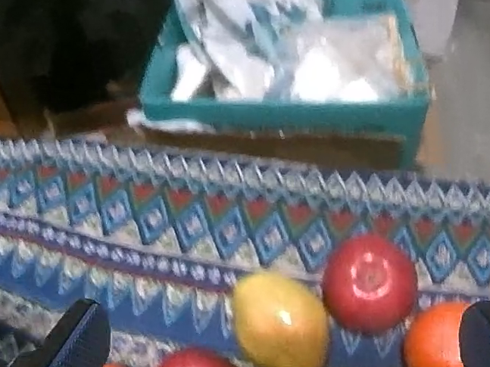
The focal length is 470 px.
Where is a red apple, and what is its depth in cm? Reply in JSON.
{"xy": [371, 290], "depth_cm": 30.8}
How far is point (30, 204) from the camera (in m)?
0.394
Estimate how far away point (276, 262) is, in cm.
38.1
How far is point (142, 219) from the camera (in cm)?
40.0
